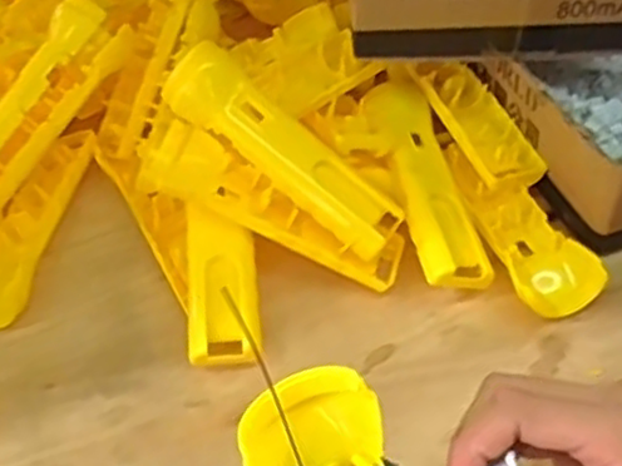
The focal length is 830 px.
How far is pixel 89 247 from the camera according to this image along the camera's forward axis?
543 mm

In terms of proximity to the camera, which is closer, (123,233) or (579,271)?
(579,271)

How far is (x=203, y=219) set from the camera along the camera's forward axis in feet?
1.651

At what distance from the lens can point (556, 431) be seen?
12.12 inches

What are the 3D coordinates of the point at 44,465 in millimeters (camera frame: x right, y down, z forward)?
(-144, 126, 446)

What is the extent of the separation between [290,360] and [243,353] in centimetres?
2.8

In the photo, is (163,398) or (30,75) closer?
(163,398)

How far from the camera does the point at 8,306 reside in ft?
1.657

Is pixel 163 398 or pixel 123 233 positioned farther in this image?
pixel 123 233

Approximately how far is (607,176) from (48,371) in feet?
1.133

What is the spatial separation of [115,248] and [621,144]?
13.06 inches

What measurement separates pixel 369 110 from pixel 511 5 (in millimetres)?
112

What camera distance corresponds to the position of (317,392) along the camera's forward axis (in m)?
0.299

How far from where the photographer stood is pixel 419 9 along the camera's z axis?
1.644 ft

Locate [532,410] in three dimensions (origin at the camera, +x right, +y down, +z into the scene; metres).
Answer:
(0.083, 0.066, 0.312)

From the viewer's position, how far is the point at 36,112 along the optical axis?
21.38 inches

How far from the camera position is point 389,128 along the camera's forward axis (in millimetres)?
549

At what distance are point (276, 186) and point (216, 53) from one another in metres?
0.088

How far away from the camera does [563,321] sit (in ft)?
1.598

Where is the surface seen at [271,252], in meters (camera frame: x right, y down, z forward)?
(-0.025, 0.012, 0.525)

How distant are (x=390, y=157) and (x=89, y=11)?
0.222 metres
